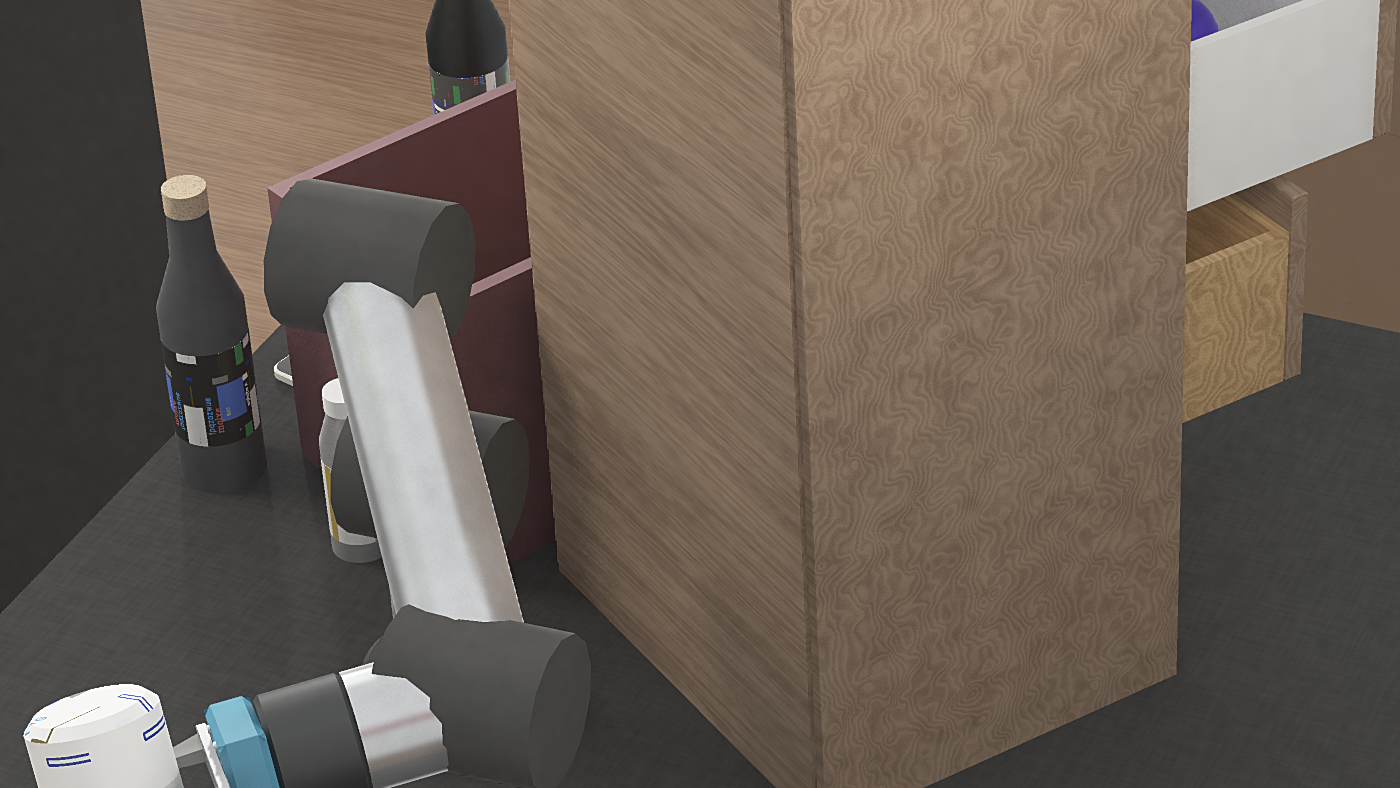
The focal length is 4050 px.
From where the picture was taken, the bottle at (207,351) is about 273 centimeters away.
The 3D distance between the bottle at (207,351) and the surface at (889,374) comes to 60 centimeters.
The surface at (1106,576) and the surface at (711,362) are 30 centimeters apart.
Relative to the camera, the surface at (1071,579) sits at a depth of 249 centimeters.
